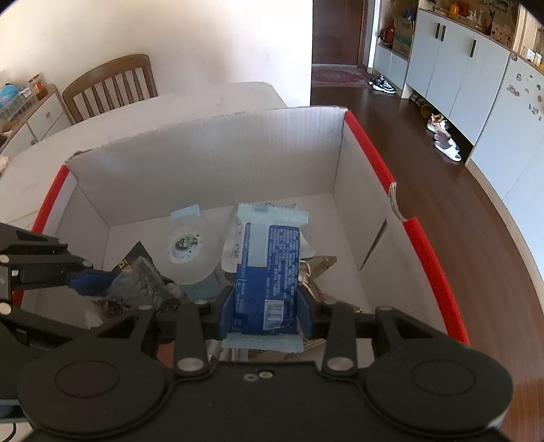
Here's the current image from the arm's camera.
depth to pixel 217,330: 8.8 centimetres
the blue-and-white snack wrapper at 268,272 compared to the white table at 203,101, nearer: The blue-and-white snack wrapper
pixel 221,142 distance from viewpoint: 20.4 centimetres
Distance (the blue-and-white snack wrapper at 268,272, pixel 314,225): 13.5 centimetres
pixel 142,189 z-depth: 22.4 centimetres
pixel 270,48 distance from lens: 98.7 centimetres
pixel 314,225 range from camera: 25.5 centimetres
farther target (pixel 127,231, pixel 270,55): Pixel 270,55
